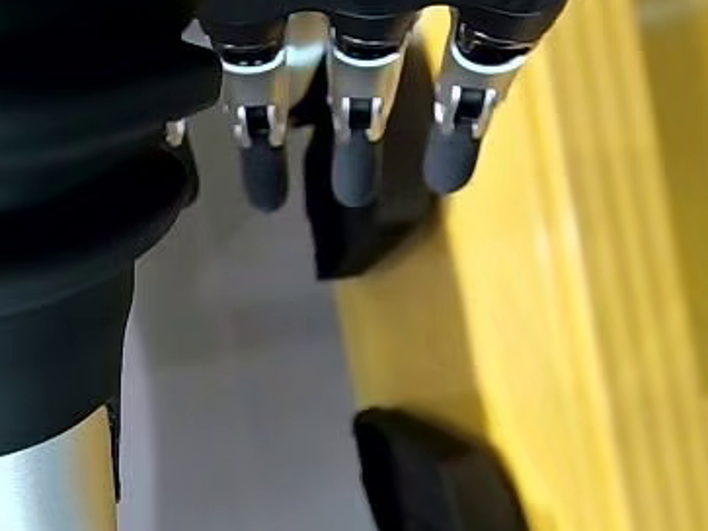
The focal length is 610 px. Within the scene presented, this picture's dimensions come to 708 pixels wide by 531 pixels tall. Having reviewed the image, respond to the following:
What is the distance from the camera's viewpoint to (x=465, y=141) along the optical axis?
0.522 feet

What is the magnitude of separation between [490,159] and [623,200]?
0.207 ft

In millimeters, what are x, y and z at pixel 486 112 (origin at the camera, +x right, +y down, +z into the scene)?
(31, -36, 151)

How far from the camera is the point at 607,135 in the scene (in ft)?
0.744

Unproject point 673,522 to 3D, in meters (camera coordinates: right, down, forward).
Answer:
(0.118, 0.095, 0.231)

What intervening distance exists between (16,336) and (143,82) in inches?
1.22

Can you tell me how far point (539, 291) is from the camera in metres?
0.255

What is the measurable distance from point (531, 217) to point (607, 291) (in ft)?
0.136

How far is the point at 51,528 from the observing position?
3.20 inches

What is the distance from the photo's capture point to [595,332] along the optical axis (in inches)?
8.93

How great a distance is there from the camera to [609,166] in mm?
227

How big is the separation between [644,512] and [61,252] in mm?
237

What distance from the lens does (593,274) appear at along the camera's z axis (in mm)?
227

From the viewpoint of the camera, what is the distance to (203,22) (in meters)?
0.127

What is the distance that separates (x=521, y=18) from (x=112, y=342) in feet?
0.274

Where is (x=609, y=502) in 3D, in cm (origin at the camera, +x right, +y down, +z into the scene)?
(9.6, 9.0, 23.4)

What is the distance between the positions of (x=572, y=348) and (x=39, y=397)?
0.208m

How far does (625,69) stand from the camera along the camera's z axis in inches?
8.92
